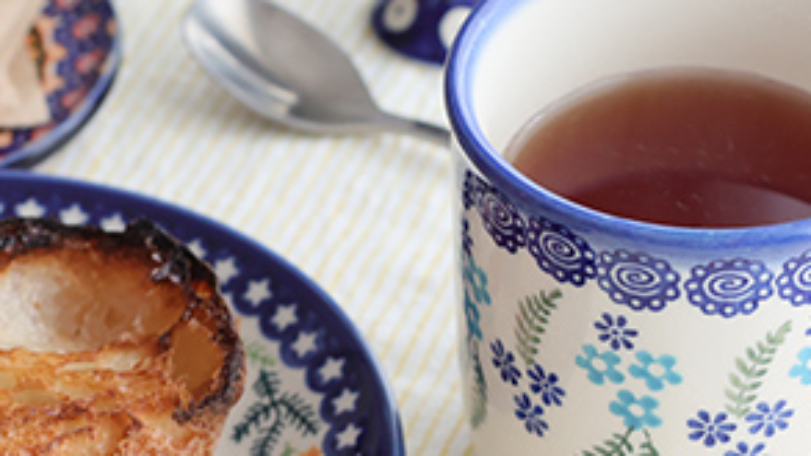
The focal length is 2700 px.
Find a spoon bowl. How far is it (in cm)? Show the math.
Pixel: (286, 67)
Opposite edges: (189, 12), (444, 142)
Apparent size = sqrt((444 - 189)**2 + (142 - 12)**2) = 286 px
Real size ~ 6.0 cm
Distance = focal length * real size / apparent size = 2700 * 6.0 / 286 = 56.6 cm
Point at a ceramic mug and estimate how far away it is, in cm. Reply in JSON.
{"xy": [729, 319], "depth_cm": 41.1}
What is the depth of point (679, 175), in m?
0.448
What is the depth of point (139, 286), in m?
0.468
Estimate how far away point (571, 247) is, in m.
0.413
